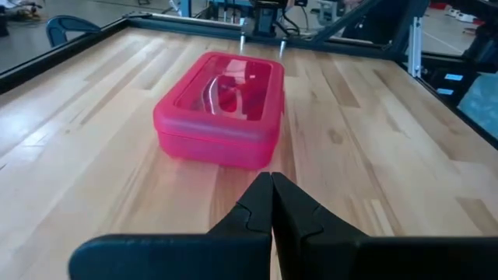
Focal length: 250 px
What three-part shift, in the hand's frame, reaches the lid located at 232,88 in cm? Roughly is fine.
4 cm to the left, 0 cm up and 30 cm forward.
